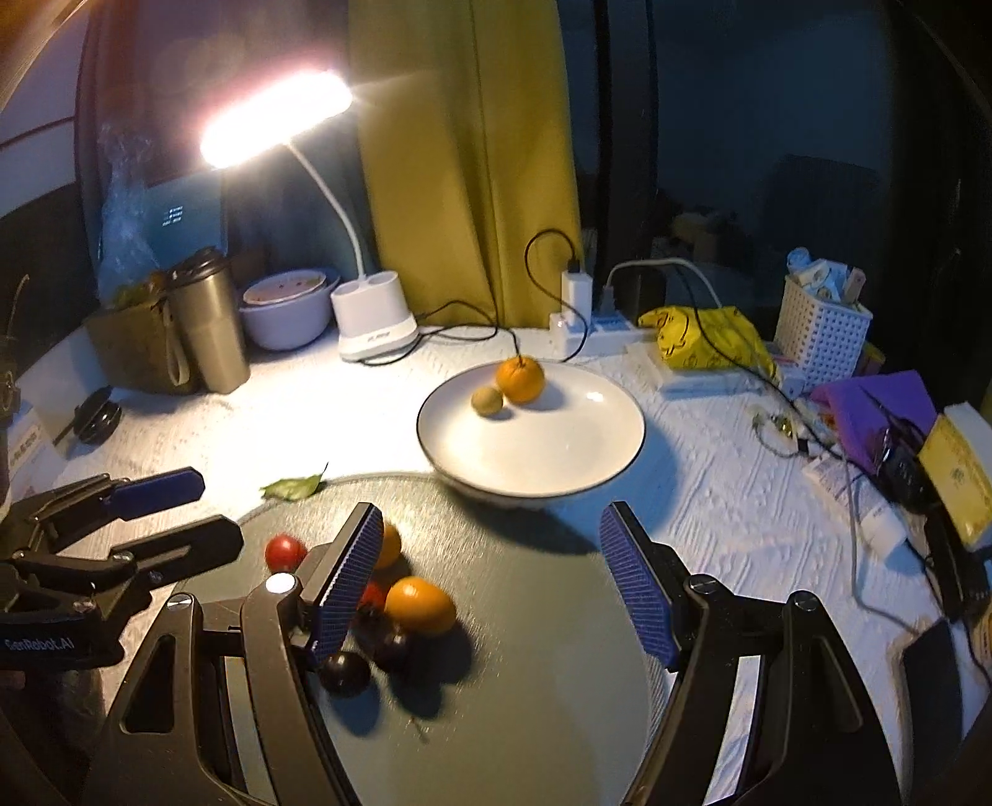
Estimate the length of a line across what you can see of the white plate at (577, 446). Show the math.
Physical size ≈ 17.2 cm
Edge pixels: (419, 437), (643, 422)
Apparent size = √((643 − 419)² + (437 − 422)²) = 225 px
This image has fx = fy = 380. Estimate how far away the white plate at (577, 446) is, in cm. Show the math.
Depth = focal length × physical size / apparent size = 380 × 17.2 / 225 = 29.0 cm
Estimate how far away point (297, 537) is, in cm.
22.9
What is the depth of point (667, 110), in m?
0.341
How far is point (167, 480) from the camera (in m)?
0.136
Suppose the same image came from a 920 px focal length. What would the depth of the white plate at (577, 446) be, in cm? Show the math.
Depth = focal length × physical size / apparent size = 920 × 17.2 / 225 = 70.3 cm
